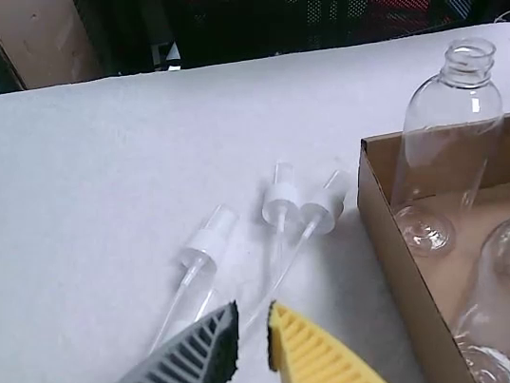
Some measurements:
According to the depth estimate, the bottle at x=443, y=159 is 0.202 m from the camera.
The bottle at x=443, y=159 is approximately 0.041 m in width.
